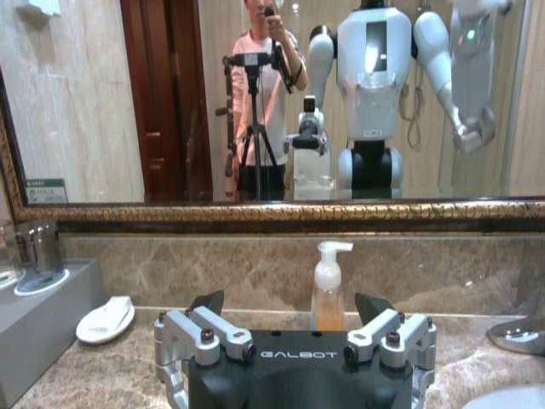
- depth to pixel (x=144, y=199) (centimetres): 126
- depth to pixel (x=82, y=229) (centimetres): 61
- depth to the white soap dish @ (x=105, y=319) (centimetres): 56
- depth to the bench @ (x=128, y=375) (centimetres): 48
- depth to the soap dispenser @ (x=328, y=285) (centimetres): 46
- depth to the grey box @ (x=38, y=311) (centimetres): 49
